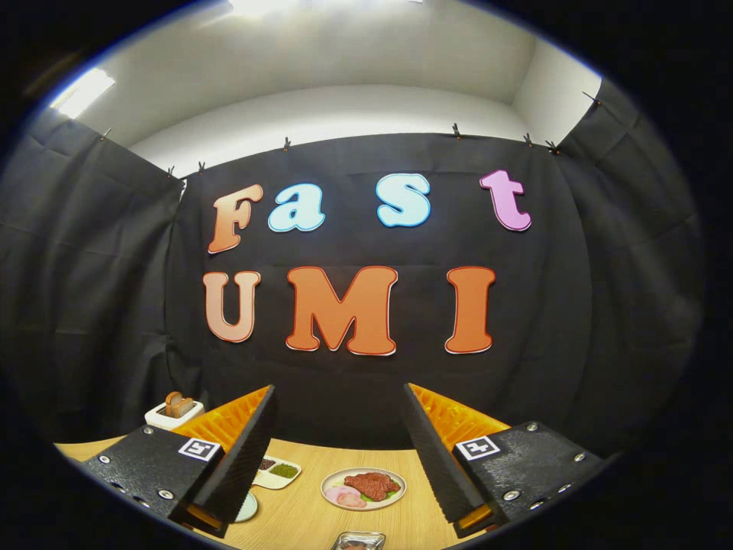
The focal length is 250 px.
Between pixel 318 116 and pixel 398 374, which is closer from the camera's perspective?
pixel 398 374

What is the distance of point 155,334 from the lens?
0.797 m

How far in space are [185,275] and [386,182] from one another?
0.964 meters

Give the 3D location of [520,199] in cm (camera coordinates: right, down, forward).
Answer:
(55.7, -31.0, 73.6)

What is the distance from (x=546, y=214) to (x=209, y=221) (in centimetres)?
137.2

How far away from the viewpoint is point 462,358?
0.697 metres

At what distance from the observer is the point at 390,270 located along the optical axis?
0.760m

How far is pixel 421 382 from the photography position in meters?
0.701

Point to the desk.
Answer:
(306,512)

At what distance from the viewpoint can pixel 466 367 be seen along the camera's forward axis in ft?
2.266

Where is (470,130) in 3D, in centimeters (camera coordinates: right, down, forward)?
(48.7, -74.6, 87.2)

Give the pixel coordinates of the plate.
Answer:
(363,489)

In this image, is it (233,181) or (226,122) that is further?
(226,122)

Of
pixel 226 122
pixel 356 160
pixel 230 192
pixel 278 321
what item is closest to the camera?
pixel 278 321

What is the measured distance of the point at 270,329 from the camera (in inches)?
31.39

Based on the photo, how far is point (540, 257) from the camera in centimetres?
69.5

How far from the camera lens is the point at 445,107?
0.925m

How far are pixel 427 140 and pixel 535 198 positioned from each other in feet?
1.603

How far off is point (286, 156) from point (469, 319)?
40.68 inches
